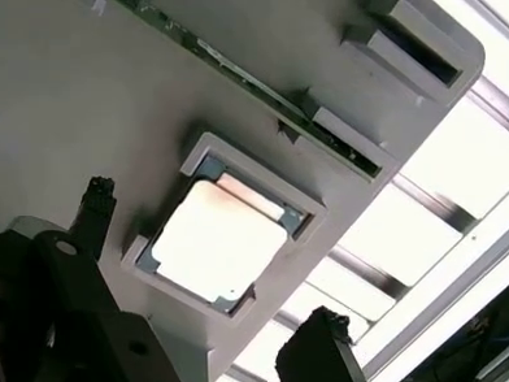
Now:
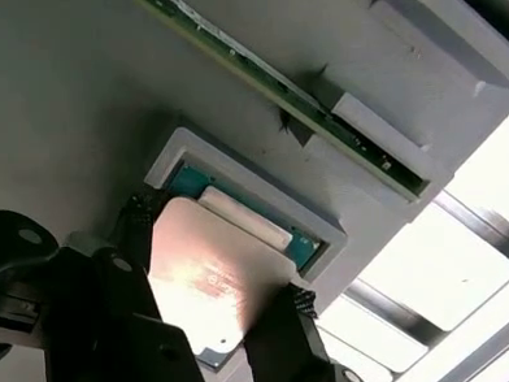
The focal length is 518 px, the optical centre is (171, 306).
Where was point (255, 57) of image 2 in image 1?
[259, 83]
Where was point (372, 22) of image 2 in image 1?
[341, 56]
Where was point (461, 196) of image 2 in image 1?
[415, 180]
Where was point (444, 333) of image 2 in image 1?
[408, 288]
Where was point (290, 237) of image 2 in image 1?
[282, 211]
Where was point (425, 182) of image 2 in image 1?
[379, 168]
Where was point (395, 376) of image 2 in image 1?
[370, 324]
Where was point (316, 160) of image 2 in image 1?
[303, 154]
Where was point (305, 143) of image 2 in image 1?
[295, 142]
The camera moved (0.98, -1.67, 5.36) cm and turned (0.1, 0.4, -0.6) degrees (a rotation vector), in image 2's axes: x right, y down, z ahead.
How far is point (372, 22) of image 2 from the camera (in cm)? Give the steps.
Same point in image 1: (341, 56)
Lens distortion: small
With the camera's turn undone = (341, 56) rotated by (-0.1, -0.4, 0.6) degrees = (339, 59)
Parallax in y = 59 - 22 = 37 px
Pixels from centre = 59 - 306 = -247 px
Depth = (focal length * move down - pixels from centre * move ahead) / parallax = (518 * (-1.67) - (-247) * 5.36) / 37 = (-865.06 - (-1323.92)) / 37 = 458.86 / 37 = 12.4 cm
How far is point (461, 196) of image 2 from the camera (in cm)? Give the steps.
Same point in image 1: (415, 180)
Lens distortion: small
With the camera's turn undone = (415, 180) rotated by (-0.1, -0.4, 0.6) degrees = (412, 184)
Parallax in x = 412 - 461 = -49 px
Pixels from centre = 412 - 171 = 241 px
Depth = (focal length * move right - pixels from centre * move ahead) / parallax = (518 * 0.98 - 241 * 5.36) / (-49) = (507.64 - 1291.76) / (-49) = -784.12 / (-49) = 16.0 cm
